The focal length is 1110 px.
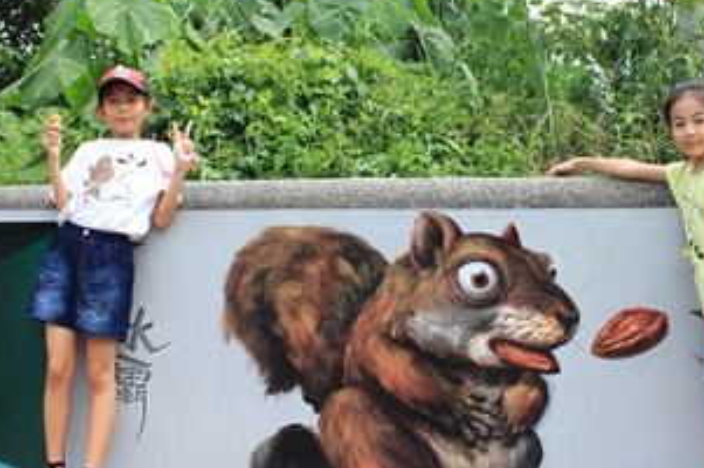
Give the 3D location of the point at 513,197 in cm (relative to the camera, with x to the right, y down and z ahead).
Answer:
(58, -13, 397)

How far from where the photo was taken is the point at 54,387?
13.5 feet

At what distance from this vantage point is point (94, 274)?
4.07m

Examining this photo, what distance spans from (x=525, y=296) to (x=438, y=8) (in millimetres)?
3224

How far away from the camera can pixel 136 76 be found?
4180 mm

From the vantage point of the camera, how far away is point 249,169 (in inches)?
186

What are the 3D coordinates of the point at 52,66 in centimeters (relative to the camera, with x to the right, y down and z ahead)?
(-160, -90, 606)

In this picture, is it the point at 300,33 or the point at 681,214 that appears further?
the point at 300,33

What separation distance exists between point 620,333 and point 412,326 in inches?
29.7

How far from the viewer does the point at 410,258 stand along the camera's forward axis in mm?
4052

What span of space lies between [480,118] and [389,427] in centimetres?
164

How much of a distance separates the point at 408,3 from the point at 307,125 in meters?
1.63

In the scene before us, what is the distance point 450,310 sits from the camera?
13.2ft

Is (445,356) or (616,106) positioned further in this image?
(616,106)

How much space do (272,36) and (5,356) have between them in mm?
2599

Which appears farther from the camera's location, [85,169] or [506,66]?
[506,66]

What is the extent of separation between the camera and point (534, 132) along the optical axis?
485 cm

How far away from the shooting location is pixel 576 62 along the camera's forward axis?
5278 mm

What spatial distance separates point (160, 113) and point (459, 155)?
1.36 metres

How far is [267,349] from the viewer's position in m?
4.17

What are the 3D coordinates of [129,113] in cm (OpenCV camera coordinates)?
(-83, -45, 421)
